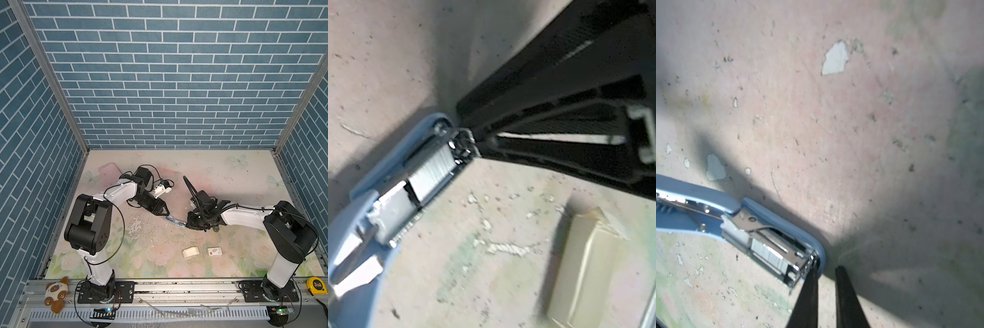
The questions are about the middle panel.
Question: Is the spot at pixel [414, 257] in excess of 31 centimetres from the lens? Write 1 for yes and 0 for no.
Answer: 0

